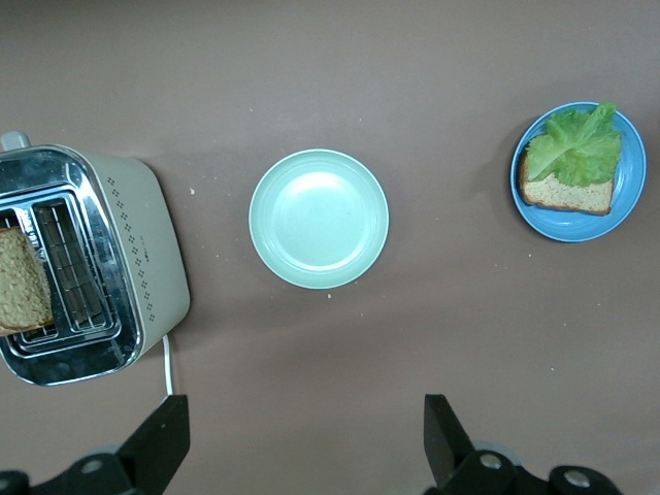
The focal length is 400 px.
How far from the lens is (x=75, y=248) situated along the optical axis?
42.2 cm

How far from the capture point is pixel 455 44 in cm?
56.0

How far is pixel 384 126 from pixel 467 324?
326mm

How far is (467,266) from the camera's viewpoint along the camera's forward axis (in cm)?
60.6

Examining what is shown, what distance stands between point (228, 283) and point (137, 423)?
0.896 ft

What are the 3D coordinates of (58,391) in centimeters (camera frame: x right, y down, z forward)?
(-43.0, 21.8, 61.8)

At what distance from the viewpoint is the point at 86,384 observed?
61.8cm

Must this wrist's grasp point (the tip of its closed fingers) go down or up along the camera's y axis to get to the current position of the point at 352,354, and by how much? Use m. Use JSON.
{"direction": "down", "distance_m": 0.097}

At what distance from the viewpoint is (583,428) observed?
0.648 meters

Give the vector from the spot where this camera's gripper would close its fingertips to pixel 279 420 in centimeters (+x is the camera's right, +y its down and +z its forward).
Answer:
(-7.5, 20.6, 47.0)

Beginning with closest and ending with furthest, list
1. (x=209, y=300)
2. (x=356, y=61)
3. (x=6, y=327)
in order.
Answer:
(x=6, y=327), (x=356, y=61), (x=209, y=300)

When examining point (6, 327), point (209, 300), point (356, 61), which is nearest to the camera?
point (6, 327)

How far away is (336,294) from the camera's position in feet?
1.993

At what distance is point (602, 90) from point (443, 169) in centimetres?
25.5

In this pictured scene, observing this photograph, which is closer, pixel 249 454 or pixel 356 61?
pixel 356 61

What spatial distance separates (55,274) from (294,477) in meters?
0.475

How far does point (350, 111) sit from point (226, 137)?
0.181 metres

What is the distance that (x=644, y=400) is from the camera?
25.33 inches

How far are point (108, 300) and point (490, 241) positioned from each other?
512 millimetres

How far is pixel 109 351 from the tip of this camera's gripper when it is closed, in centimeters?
35.1

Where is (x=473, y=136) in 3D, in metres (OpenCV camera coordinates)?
(0.204, -0.168, 0.579)

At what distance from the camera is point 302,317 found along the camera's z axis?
0.611m

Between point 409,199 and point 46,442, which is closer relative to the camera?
point 409,199

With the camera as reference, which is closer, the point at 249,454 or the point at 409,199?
the point at 409,199

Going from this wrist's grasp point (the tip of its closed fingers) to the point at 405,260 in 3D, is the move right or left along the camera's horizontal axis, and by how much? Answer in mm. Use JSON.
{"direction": "right", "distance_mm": 119}

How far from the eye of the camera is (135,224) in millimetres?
463

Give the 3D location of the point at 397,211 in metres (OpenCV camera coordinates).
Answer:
(0.095, -0.059, 0.592)
